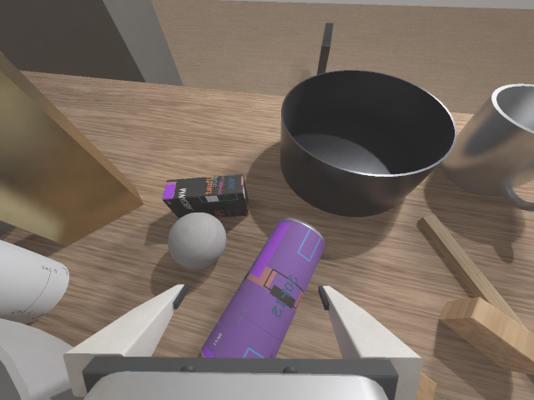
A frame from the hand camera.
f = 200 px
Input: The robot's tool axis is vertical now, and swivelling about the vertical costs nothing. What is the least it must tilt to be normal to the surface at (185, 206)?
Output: 90°
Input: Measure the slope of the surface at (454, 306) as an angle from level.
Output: 90°
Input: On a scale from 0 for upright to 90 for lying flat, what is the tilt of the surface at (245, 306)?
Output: 69°
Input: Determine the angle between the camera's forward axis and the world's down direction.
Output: 32°
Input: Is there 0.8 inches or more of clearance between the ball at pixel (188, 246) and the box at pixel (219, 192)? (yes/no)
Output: No
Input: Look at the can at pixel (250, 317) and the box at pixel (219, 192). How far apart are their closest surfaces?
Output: 1.7 inches
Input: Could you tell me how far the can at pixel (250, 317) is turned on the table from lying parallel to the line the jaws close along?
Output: 60°
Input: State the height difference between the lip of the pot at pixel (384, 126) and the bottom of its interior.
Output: 3.1 inches
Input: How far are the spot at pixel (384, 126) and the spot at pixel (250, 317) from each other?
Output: 12.6 inches
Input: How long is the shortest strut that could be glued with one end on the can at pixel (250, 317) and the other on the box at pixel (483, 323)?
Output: 4.7 inches
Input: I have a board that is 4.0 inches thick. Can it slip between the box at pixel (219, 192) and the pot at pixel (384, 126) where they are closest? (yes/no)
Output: No
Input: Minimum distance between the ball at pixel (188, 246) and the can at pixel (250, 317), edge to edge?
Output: 1.3 inches
